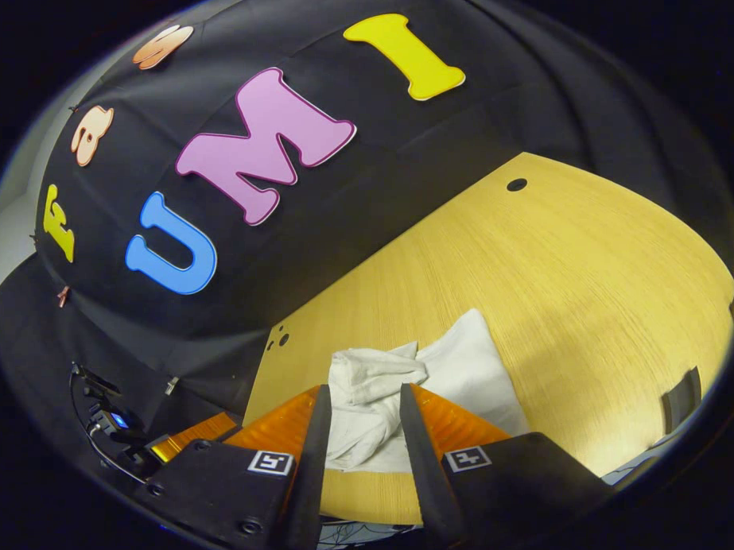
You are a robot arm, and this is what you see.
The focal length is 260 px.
Question: How far is the table at (565,280) from where the picture was taken?
Answer: Looks like 0.292m.

Question: dist the point at (482,142) to the table at (565,280)?
Answer: 0.444m

Question: Give me the range from the camera to the point at (343,218).
Answer: Roughly 0.637m from the viewpoint.

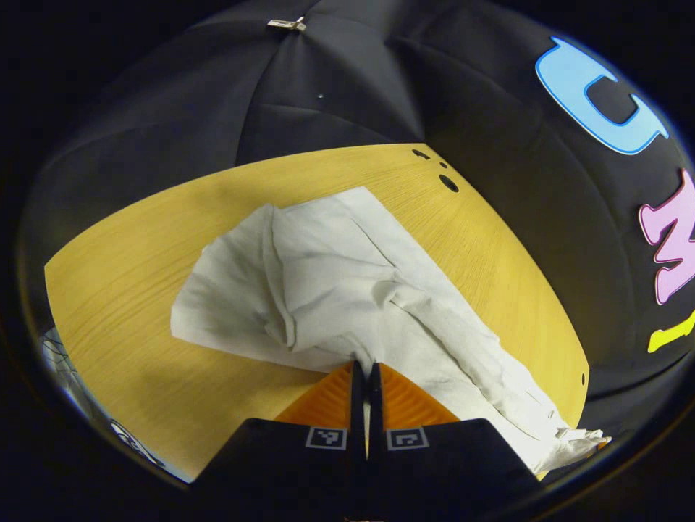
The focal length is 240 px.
Question: How far is the white trousers at (339,282) from where the picture was taken?
Answer: Looks like 0.166m.

Question: dist the point at (536,238) to the white trousers at (339,282)?
Answer: 0.548m

Question: Give me the range from the camera to the point at (457,226).
Answer: Roughly 0.332m from the viewpoint.

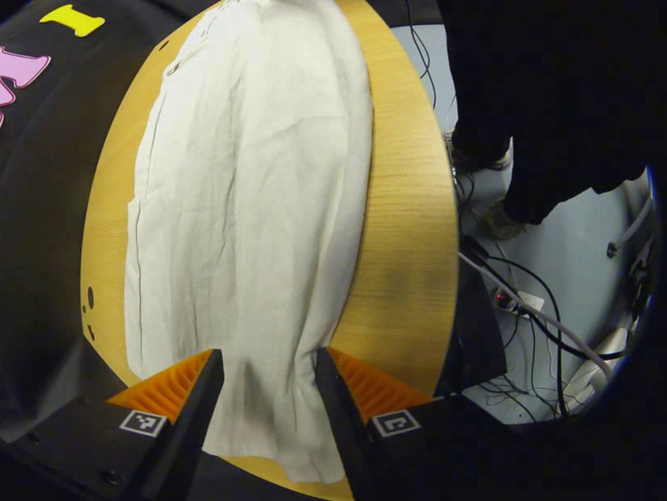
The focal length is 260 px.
Question: How far is the flat trousers at (248,214) from where the picture was taken?
Answer: Looks like 0.185m.

Question: dist the point at (143,326) to the flat trousers at (248,214)?
Answer: 0.225m

Question: Give me the range from the camera to the point at (143,326).
Answer: Roughly 0.242m from the viewpoint.

